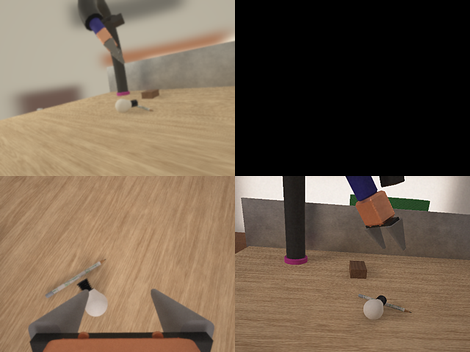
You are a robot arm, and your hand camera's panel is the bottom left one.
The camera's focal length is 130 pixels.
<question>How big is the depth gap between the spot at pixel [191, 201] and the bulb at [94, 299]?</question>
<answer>0.179 meters</answer>
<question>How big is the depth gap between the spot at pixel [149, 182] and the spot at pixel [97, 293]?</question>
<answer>0.143 meters</answer>
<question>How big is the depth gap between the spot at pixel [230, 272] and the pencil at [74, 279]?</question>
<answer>0.115 meters</answer>
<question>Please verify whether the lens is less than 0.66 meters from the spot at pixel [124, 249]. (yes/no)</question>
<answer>yes</answer>
